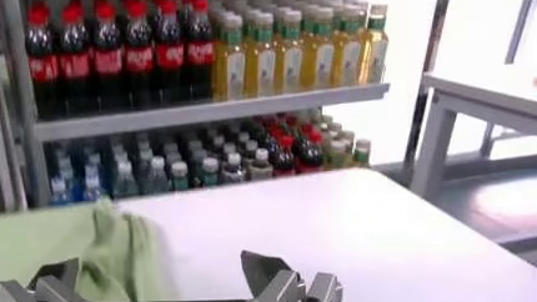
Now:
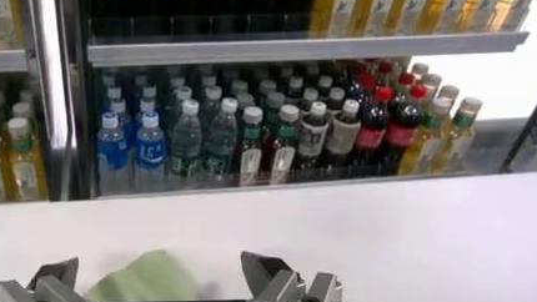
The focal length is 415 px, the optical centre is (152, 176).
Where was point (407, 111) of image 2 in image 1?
[310, 153]
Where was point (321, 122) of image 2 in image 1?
[238, 169]
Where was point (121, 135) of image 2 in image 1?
[69, 196]
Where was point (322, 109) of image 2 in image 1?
[237, 158]
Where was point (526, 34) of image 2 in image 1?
[388, 84]
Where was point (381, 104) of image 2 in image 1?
[286, 149]
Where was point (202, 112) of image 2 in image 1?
[137, 171]
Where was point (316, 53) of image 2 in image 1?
[220, 114]
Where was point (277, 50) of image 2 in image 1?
[187, 115]
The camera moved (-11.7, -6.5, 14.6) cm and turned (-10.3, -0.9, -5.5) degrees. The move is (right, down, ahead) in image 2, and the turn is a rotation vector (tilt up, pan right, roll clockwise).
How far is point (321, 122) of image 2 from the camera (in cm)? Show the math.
Same point in image 1: (238, 169)
Lens distortion: small
Without the rotation = (238, 169) rotated by (10.3, 0.9, 5.5) degrees = (250, 102)
Shift in x = 250 - 321 = -71 px
Pixels from centre = 250 - 152 = 98 px
Depth = (focal length × move right - pixels from centre × move ahead) / shift = (415 × (-11.7) - 98 × 14.6) / (-71) = (-4855.5 - 1430.8) / (-71) = -6286.3 / (-71) = 88.5 cm
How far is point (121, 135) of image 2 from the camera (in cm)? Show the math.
Same point in image 1: (69, 196)
Lens distortion: small
Without the rotation = (69, 196) rotated by (10.3, 0.9, 5.5) degrees = (77, 113)
Shift in x = 77 - 121 = -44 px
Pixels from centre = 77 - 152 = -75 px
Depth = (focal length × move right - pixels from centre × move ahead) / shift = (415 × (-11.7) - (-75) × 14.6) / (-44) = (-4855.5 - (-1095)) / (-44) = -3760.5 / (-44) = 85.5 cm
